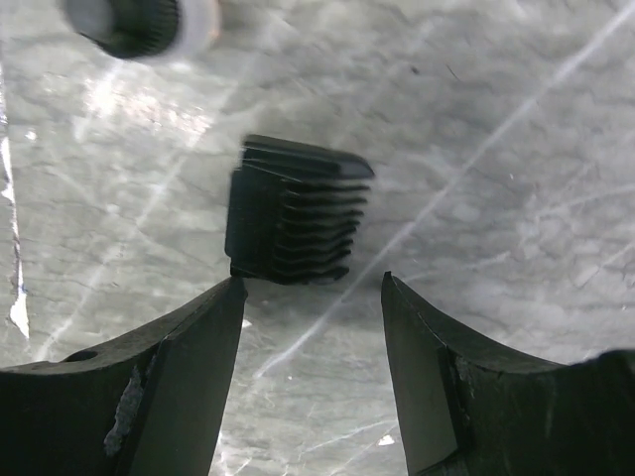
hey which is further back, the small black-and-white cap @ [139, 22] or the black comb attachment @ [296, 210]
black comb attachment
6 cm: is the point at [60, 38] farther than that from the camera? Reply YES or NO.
YES
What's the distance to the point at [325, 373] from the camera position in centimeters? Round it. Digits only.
18
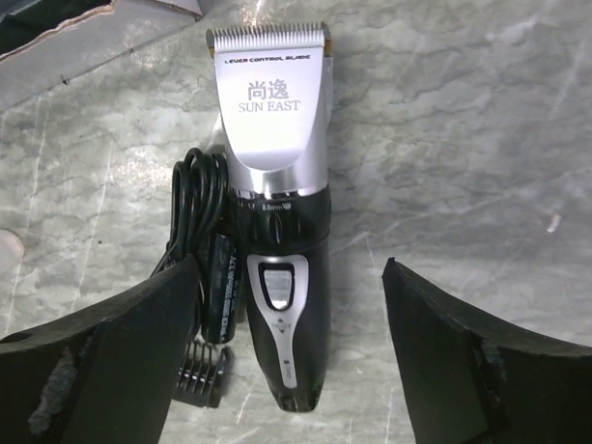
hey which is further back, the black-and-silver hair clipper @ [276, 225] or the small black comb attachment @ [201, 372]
small black comb attachment
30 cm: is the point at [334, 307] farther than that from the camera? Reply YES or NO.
NO
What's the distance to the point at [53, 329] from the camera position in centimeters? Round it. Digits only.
8
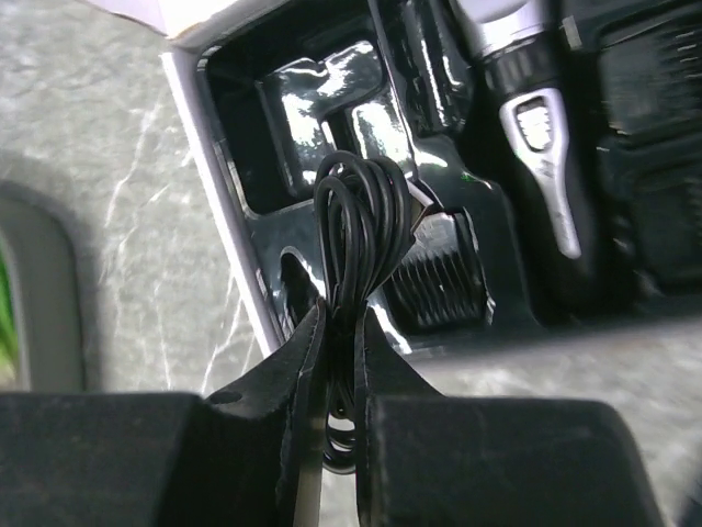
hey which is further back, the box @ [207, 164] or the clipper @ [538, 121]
box
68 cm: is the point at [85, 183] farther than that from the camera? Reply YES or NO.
NO
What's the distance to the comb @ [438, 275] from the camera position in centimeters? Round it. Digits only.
22
